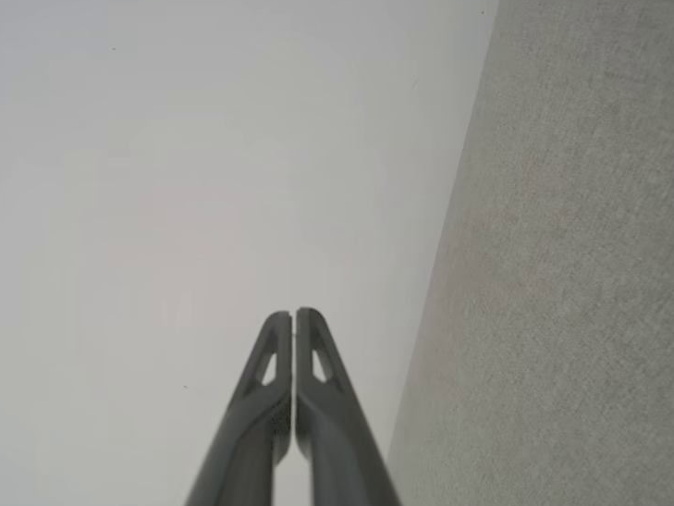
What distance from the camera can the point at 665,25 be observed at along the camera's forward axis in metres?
0.185

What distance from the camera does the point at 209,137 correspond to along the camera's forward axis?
0.539 meters

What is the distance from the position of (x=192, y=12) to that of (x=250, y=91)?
0.102 meters

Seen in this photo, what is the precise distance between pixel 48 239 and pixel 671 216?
0.631 m

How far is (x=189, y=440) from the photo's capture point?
0.781 m

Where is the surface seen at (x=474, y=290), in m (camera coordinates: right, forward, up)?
(0.100, 0.350, -0.028)

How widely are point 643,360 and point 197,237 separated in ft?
1.688

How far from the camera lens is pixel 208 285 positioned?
63.6 cm

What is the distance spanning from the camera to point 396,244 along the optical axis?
0.651m

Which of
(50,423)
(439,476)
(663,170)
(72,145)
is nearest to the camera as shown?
(663,170)

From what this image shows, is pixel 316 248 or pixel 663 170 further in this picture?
pixel 316 248

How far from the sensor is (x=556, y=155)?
0.830 ft

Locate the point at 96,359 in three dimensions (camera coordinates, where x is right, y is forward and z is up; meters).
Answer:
(-0.368, 0.667, -0.164)

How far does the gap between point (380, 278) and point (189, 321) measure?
0.288 m

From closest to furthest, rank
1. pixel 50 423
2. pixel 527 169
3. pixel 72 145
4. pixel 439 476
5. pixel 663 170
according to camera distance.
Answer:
pixel 663 170 → pixel 527 169 → pixel 439 476 → pixel 72 145 → pixel 50 423

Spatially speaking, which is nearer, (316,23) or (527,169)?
(527,169)

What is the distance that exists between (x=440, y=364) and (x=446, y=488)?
0.324 ft

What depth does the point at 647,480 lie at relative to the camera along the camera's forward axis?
0.610 ft

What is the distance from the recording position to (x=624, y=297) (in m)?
0.199

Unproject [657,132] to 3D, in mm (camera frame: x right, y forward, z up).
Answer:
(122, 186, 46)

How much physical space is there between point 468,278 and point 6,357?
26.49 inches

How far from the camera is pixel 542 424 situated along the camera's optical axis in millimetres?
254

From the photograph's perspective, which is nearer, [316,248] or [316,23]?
[316,23]
